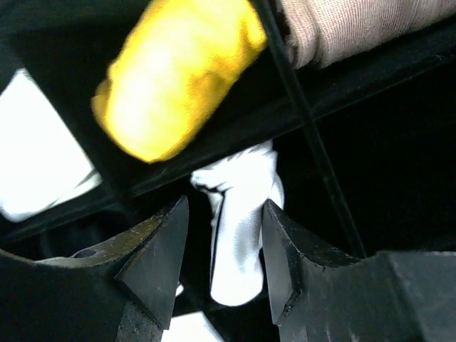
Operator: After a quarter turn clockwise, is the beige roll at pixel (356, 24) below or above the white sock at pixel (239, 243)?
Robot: Below.
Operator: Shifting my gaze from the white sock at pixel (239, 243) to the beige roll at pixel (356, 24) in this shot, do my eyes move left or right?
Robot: Right.
